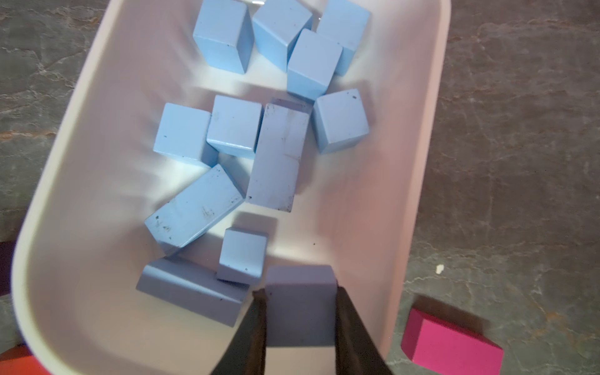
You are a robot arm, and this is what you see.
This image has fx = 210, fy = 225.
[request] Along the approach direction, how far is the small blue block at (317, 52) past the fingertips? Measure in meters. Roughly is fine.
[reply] Close to 0.10 m.
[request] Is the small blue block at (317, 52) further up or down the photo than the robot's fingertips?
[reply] In the photo, the small blue block at (317, 52) appears further up.
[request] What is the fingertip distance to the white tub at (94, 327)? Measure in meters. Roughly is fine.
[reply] I estimate 0.09 m.
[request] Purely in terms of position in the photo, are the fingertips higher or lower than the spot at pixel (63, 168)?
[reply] The fingertips are lower in the photo.
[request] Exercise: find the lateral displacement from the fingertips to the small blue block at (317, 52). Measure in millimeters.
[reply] From here, 13 mm to the right.
